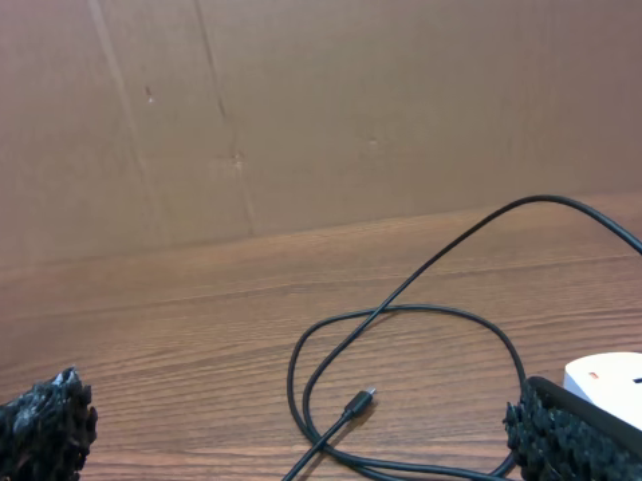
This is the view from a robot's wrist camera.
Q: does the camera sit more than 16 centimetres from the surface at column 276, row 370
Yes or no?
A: Yes
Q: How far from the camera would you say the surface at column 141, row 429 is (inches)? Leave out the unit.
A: 13.7
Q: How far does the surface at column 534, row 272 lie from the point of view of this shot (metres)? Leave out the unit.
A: 0.450
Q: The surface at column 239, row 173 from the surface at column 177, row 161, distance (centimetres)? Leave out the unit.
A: 9.2
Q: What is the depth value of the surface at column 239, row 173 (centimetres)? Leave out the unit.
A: 62.3
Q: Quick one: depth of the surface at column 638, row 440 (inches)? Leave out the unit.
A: 2.6
